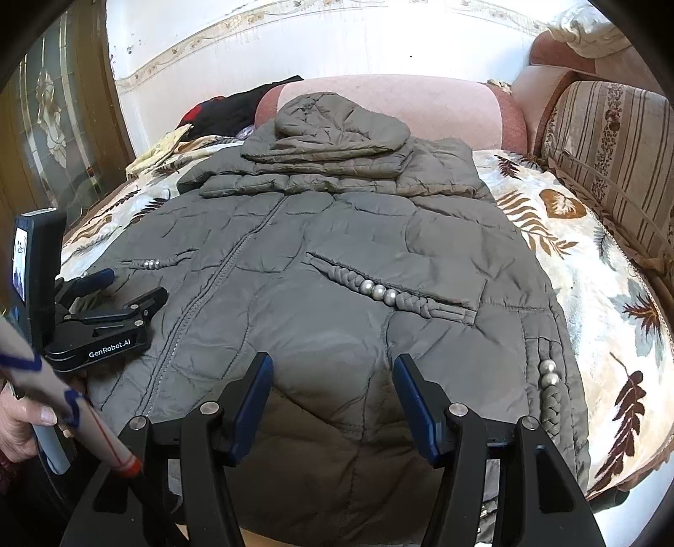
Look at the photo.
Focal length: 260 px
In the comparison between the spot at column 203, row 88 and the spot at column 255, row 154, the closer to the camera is the spot at column 255, row 154.
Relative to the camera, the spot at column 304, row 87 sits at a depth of 57.4 centimeters.
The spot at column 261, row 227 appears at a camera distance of 25.9 centimeters.
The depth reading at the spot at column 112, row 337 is 12.6 centimeters.
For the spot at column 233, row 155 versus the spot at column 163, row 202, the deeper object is the spot at column 163, row 202.
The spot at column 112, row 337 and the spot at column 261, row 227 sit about 18.2 centimeters from each other.
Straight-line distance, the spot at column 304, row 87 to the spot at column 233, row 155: 43.7 centimeters.
